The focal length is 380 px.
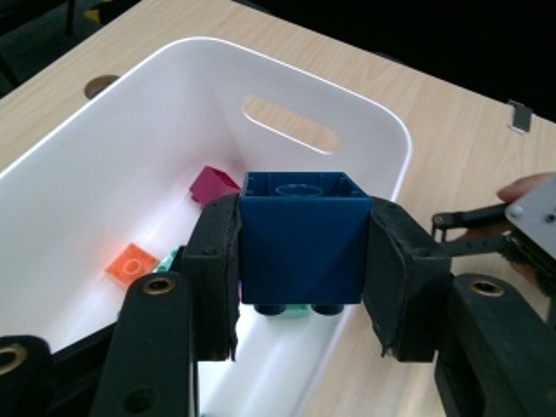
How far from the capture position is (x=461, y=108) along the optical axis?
47.7cm

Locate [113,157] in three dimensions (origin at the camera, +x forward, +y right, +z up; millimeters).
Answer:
(257, -113, 35)

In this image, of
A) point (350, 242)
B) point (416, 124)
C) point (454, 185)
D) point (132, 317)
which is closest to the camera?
point (132, 317)

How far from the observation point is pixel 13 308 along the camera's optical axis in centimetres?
22.5

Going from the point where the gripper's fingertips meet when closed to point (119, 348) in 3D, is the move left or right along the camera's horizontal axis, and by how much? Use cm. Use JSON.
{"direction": "left", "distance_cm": 3.0}

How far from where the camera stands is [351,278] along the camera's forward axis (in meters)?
0.10

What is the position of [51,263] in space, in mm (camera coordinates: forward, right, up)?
(243, -149, -36)

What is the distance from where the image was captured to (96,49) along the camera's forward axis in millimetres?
474

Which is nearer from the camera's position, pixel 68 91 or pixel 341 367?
pixel 341 367

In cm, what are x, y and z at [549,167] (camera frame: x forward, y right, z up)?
(43.6, 31.1, 4.7)

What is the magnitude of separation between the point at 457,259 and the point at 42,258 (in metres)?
0.34

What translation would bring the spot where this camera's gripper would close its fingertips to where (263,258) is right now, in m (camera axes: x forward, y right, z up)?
(-0.018, -0.011, -0.005)

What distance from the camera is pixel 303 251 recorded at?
0.10m

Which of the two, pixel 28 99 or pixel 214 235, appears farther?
pixel 28 99

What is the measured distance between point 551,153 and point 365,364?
0.35 metres

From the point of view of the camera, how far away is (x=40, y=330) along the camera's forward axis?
25.5 cm

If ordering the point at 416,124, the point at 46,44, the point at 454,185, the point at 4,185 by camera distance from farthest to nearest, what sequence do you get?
the point at 46,44 → the point at 416,124 → the point at 454,185 → the point at 4,185

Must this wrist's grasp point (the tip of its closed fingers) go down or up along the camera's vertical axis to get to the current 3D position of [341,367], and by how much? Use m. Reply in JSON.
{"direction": "down", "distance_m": 0.118}

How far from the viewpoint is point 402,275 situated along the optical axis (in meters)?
0.07

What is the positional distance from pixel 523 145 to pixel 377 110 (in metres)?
0.31

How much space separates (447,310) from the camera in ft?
0.23

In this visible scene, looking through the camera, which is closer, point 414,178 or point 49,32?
point 414,178

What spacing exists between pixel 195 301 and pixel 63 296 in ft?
0.80

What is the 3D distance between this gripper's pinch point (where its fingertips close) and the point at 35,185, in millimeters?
173

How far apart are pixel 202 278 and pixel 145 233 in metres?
0.28

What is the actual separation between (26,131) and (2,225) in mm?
246

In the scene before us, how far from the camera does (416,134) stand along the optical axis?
445mm
